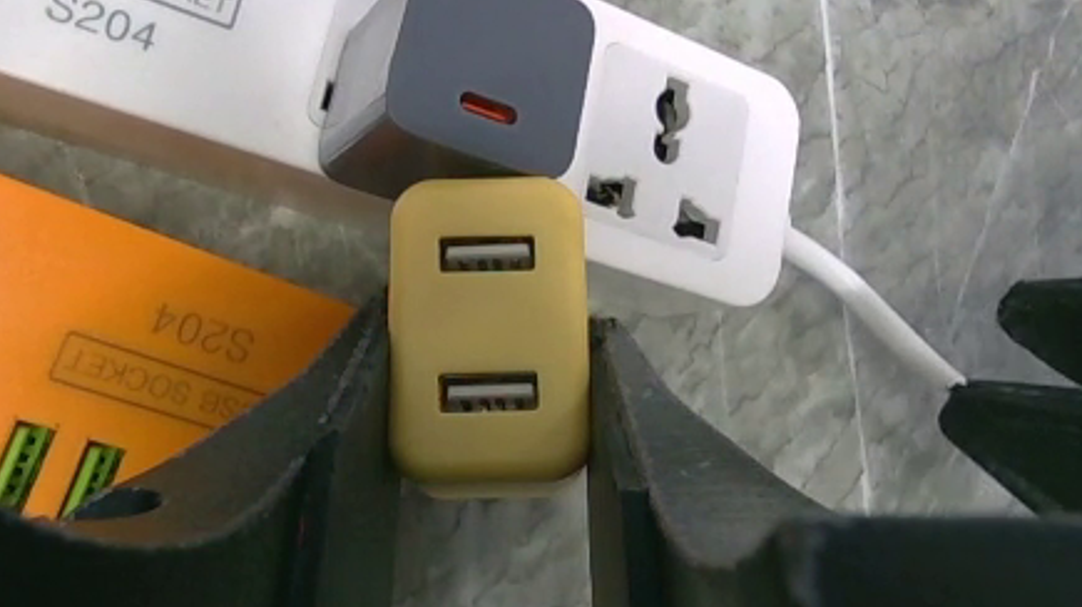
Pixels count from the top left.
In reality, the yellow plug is 25 mm wide.
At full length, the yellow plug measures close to 40 mm.
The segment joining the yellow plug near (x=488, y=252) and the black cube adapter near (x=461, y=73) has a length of 24 mm.
